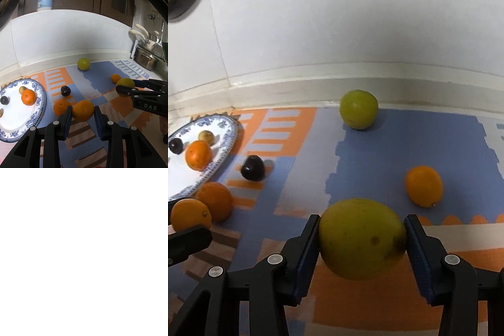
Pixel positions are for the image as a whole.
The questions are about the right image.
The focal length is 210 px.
Is distance camera to the patterned mat at (428, 139) smaller than 17cm? Yes or no?
No.
how far apart the spot at pixel (300, 226) and the spot at pixel (448, 319)
Roughly is fine.
15cm.
Which is nearer in depth, the green citrus at (359, 109) or the yellow-green citrus at (362, 239)?
The yellow-green citrus.
